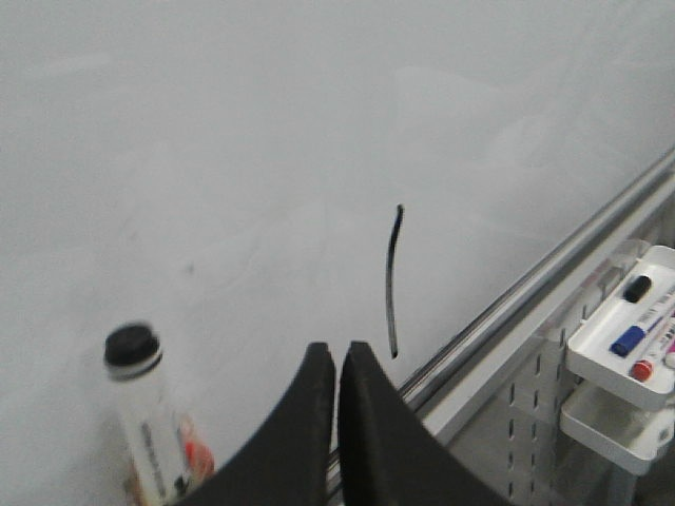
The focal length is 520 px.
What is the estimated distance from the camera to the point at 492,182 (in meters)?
0.287

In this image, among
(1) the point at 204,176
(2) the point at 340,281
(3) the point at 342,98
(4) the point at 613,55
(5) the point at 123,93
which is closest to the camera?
(5) the point at 123,93

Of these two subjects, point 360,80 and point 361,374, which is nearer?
point 361,374

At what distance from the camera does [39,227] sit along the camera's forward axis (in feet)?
0.458

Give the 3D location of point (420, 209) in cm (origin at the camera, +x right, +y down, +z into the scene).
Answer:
(3.9, -1.1, 25.0)

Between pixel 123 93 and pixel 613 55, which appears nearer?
pixel 123 93

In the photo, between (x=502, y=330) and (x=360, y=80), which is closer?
(x=360, y=80)

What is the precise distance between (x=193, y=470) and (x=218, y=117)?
0.380ft

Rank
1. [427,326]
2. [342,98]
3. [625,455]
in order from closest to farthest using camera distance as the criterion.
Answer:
[342,98] → [427,326] → [625,455]

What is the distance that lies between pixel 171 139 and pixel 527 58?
0.202m

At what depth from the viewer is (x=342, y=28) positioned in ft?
0.620

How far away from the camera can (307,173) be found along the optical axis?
0.644 ft

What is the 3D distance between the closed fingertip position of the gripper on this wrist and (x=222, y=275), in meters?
0.079

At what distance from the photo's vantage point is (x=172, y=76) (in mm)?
153

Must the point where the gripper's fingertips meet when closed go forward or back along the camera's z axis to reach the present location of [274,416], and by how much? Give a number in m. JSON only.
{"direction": "back", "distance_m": 0.035}

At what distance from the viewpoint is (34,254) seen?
140 mm

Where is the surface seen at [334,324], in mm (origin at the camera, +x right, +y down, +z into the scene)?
(-1, 41, 231)

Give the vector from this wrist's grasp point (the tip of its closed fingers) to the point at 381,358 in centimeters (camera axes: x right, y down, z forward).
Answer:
(2.2, 3.1, 14.7)

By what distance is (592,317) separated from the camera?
1.619 feet

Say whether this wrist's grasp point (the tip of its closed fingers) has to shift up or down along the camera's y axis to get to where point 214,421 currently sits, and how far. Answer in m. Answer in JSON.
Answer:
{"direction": "down", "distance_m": 0.039}

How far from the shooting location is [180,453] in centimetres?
16.8

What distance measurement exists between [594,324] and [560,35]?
0.302 metres

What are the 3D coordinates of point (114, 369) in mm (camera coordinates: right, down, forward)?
(-62, 38, 146)

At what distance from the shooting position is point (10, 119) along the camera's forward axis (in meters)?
0.129

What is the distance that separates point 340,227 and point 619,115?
28.1 cm
